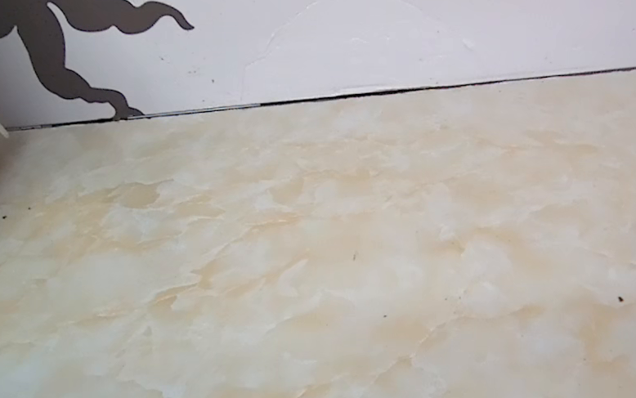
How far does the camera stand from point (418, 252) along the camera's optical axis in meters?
0.28

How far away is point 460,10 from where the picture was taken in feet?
1.45

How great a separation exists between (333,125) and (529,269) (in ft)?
0.64

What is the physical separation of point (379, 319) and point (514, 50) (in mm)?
287

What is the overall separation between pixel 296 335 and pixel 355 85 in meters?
0.28

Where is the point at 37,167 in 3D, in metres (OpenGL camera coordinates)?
(-0.192, 0.016, -0.445)

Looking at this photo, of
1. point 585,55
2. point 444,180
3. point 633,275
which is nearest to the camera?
point 633,275

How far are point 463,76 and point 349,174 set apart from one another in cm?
16.9

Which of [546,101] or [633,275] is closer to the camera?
[633,275]

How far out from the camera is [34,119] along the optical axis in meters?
0.55

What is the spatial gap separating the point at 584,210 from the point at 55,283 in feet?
0.95

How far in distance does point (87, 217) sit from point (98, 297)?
0.08 meters

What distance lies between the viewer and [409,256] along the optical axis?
0.28 m

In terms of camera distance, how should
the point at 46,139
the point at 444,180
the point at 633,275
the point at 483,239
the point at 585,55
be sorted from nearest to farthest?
the point at 633,275
the point at 483,239
the point at 444,180
the point at 585,55
the point at 46,139

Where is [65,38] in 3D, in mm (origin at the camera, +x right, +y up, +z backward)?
(-193, 114, -515)

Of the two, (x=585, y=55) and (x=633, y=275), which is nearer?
(x=633, y=275)

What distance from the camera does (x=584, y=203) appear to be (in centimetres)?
28.2

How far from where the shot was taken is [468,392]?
208mm

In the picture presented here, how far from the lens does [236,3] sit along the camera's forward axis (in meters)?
0.48

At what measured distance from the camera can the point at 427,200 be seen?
1.034 ft

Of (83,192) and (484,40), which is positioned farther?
(484,40)

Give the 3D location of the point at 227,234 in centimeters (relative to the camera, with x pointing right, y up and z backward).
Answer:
(-4.8, -2.1, -33.2)

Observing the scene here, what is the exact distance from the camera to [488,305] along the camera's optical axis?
9.54 inches
